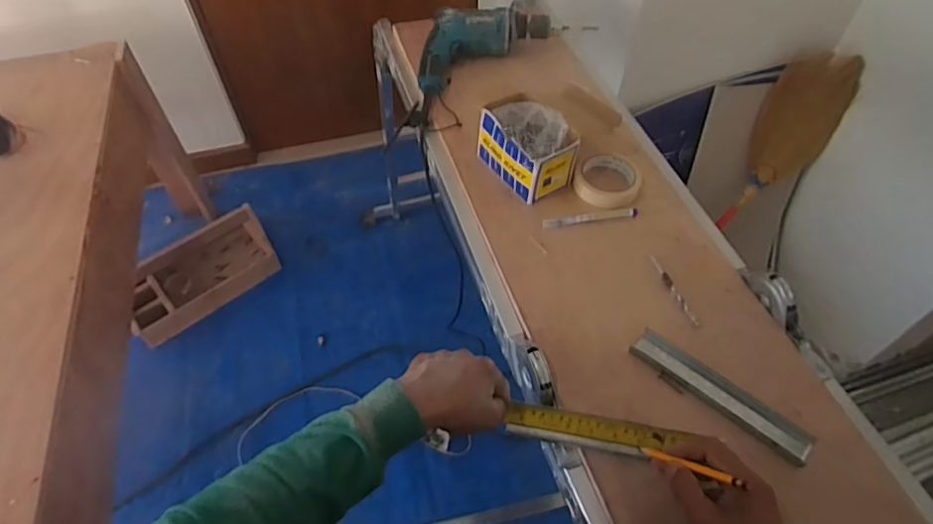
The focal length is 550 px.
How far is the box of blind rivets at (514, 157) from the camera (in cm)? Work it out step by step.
Endpoints: (526, 98), (526, 203)
Real span ≈ 15.8 cm
Apparent span = 203 - 98 = 105 px
Depth = focal length * real span / apparent span = 550 * 15.8 / 105 = 82.8 cm
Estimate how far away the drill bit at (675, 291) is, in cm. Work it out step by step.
Endpoints: (651, 256), (696, 326)
Real span ≈ 11.0 cm
Apparent span = sqrt((696 - 651)^2 + (326 - 256)^2) = 83 px
Depth = focal length * real span / apparent span = 550 * 11.0 / 83 = 72.9 cm
